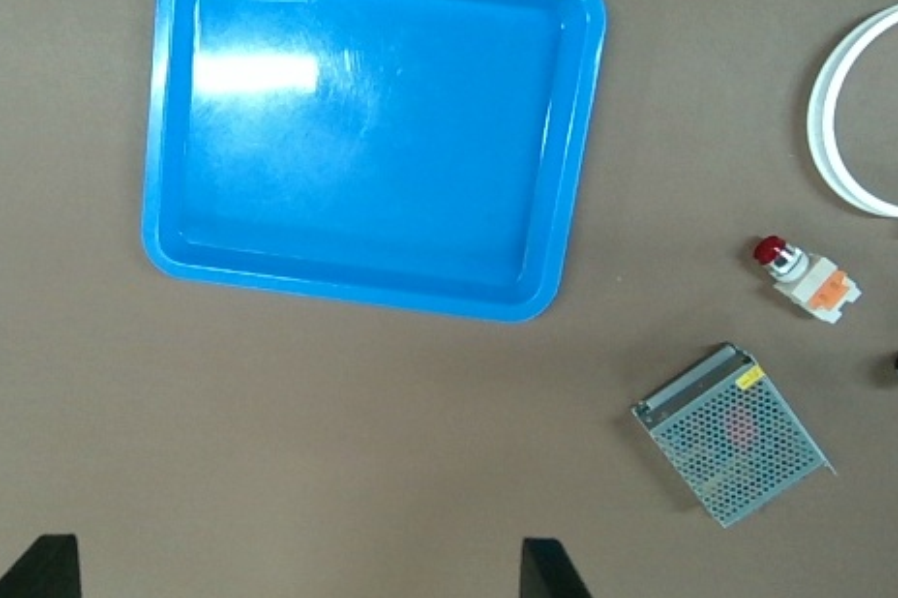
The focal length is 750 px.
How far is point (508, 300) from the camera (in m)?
0.600
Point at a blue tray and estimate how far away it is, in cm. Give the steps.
Position in the image: (370, 124)
Edge pixels: (150, 100), (583, 152)
Span in pixels = sqrt((583 - 150)^2 + (152 - 100)^2) = 436 px
True span: about 33.3 cm
Distance from the camera = focal length * true span / span in pixels = 750 * 33.3 / 436 = 57.3 cm
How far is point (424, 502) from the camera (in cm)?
66.4
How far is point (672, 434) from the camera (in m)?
0.602
